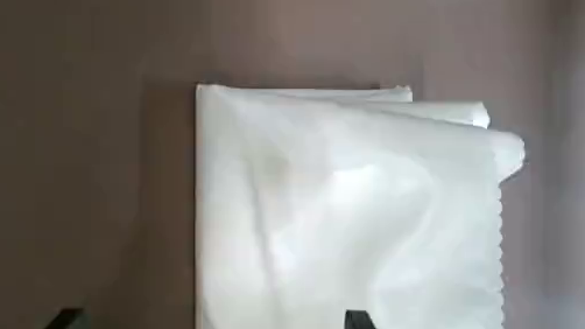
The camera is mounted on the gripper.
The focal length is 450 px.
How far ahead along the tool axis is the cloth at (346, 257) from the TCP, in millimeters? 64 millimeters.
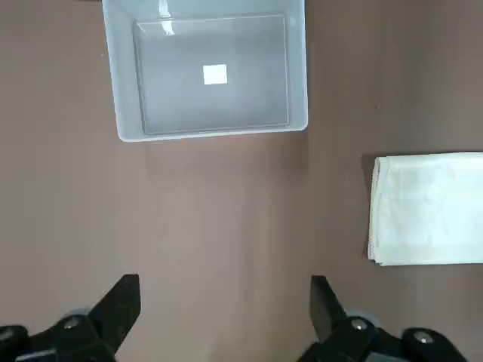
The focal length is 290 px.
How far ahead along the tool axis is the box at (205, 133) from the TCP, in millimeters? 364 millimeters.
